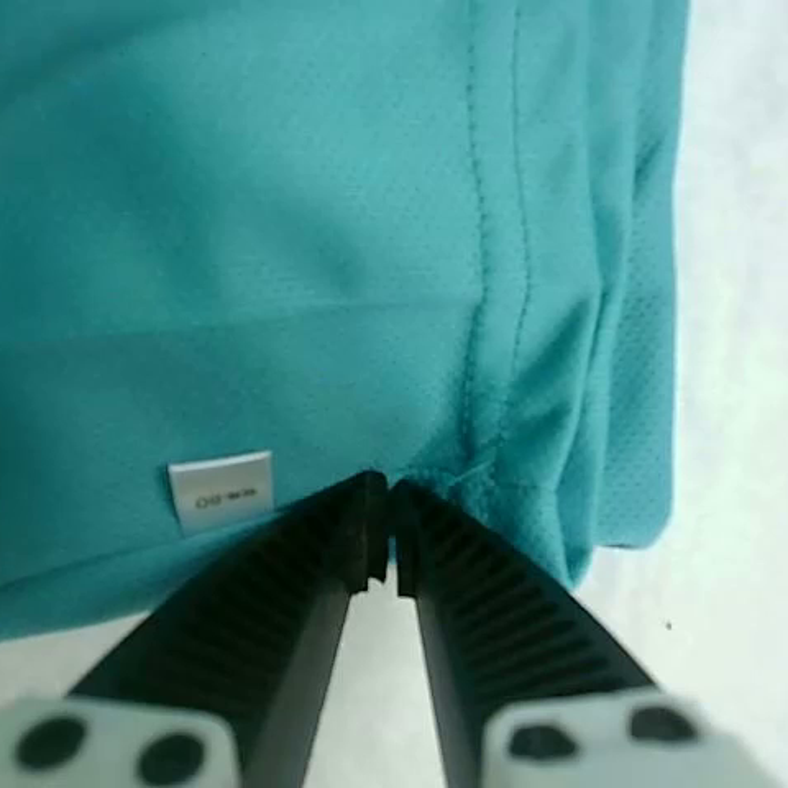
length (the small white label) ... 1.6 cm.
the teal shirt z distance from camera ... 11.1 cm.
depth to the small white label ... 12.3 cm.
